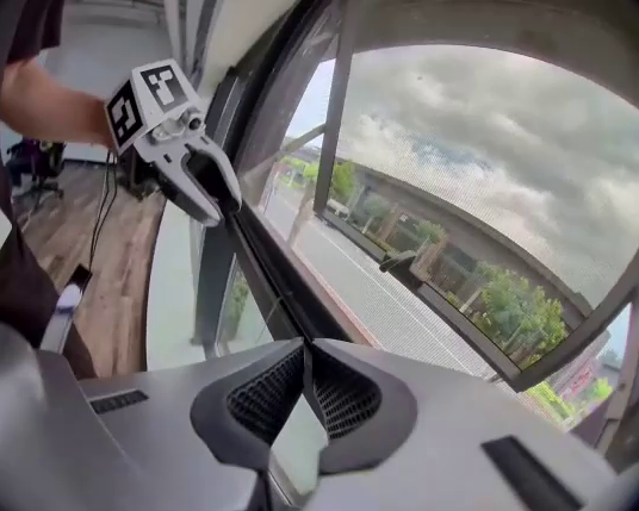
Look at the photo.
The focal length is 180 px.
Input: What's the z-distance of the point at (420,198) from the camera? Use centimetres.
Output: 38.4 centimetres
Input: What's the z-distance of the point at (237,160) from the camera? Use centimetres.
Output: 42.0 centimetres
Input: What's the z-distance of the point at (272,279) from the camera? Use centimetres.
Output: 26.2 centimetres
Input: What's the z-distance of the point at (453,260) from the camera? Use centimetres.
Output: 34.7 centimetres
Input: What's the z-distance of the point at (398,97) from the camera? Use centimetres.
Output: 34.3 centimetres
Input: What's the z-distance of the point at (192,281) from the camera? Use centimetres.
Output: 111.7 centimetres
